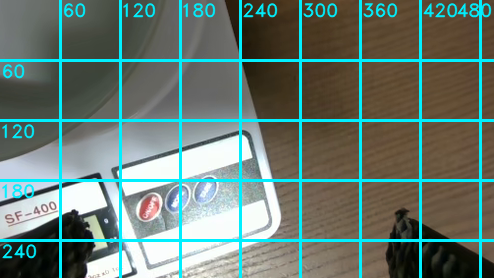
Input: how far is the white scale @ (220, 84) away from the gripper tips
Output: 79 mm
